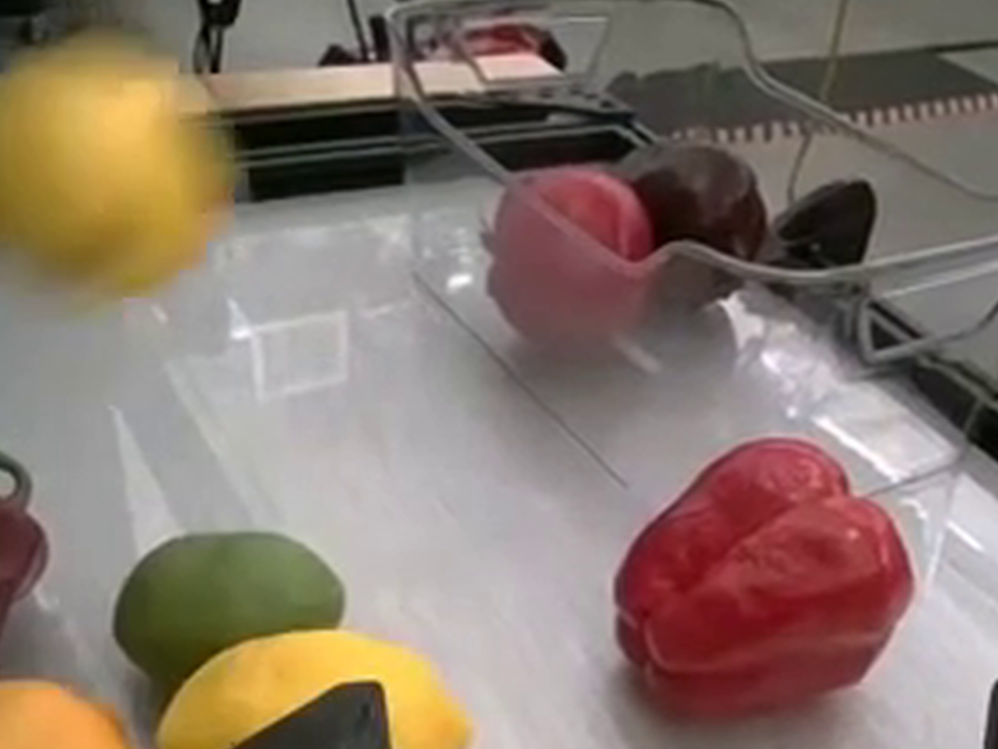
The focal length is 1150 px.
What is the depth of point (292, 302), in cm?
49.2
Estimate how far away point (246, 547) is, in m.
0.30
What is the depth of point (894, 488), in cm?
42.2
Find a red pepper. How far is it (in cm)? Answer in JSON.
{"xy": [768, 568], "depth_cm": 29.6}
